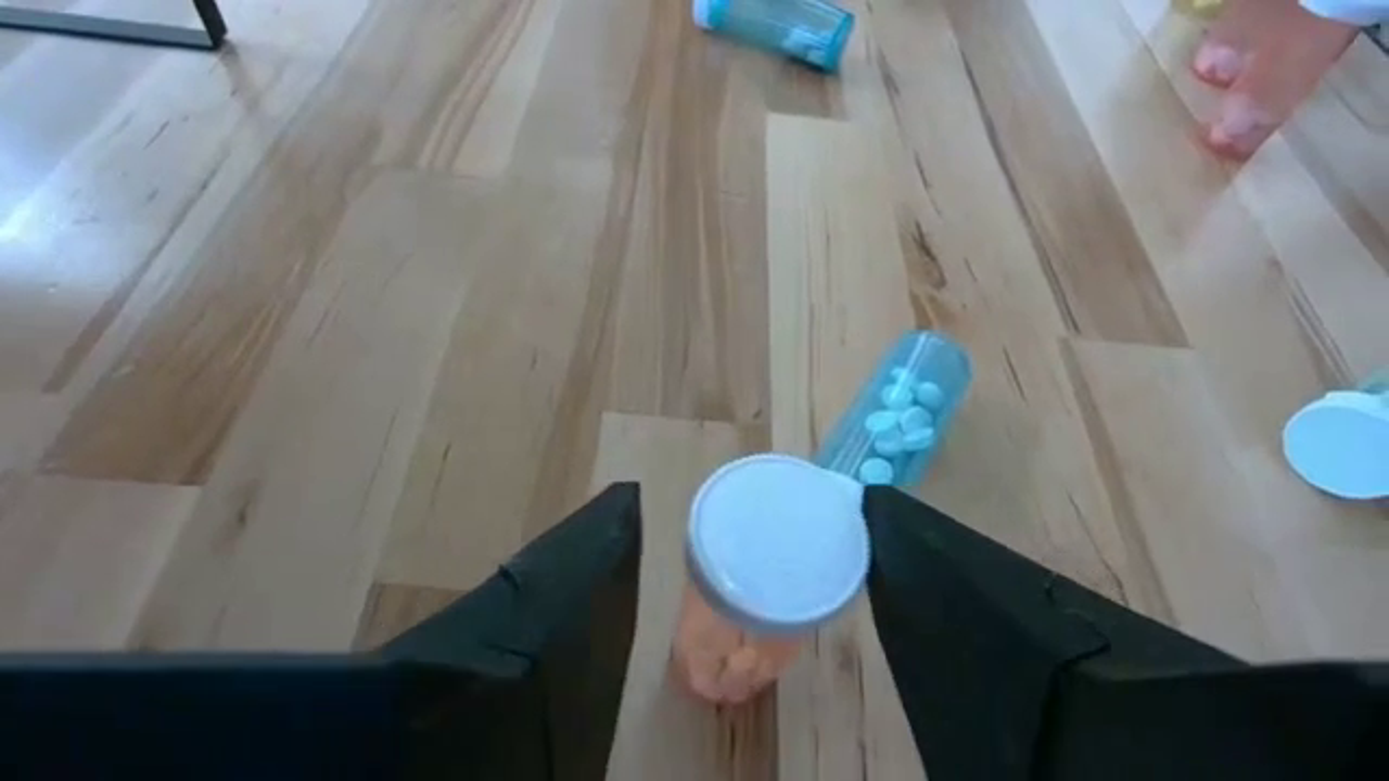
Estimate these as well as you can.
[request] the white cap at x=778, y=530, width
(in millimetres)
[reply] 26 mm
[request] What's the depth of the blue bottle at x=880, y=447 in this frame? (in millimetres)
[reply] 171 mm
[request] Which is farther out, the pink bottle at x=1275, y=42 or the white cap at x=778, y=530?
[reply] the pink bottle
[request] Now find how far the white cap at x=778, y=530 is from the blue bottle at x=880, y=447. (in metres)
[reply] 0.077 m
